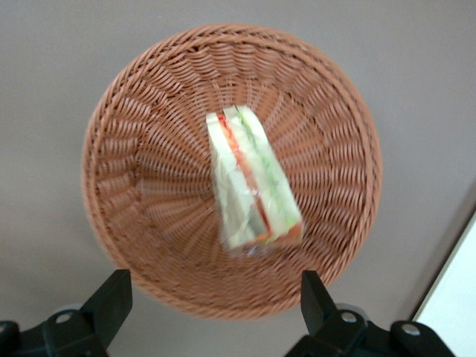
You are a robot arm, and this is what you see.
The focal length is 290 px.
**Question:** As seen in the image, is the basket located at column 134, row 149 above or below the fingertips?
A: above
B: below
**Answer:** A

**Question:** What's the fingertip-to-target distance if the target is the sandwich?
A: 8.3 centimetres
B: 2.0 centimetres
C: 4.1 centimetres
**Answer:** A

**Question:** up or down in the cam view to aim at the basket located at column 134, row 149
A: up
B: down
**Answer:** A

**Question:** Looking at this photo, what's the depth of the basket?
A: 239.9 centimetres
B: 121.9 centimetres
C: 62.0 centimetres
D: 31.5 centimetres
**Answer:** D

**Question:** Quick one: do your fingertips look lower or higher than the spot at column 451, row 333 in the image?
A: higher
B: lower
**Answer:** A

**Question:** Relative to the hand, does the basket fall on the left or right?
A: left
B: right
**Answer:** A

